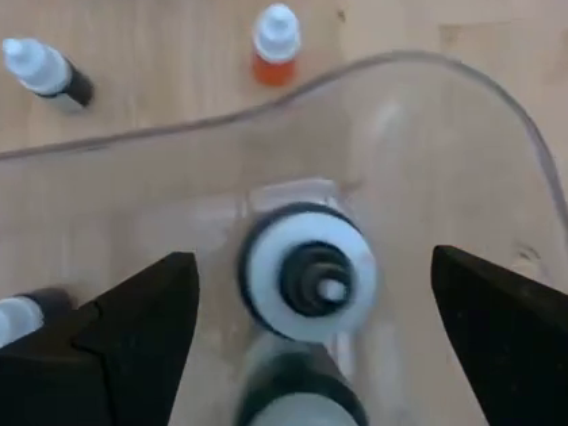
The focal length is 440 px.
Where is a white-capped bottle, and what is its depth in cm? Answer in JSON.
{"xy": [46, 72], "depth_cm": 15.6}
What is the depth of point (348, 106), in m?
0.19
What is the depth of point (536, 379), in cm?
7.0
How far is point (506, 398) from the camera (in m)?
0.08
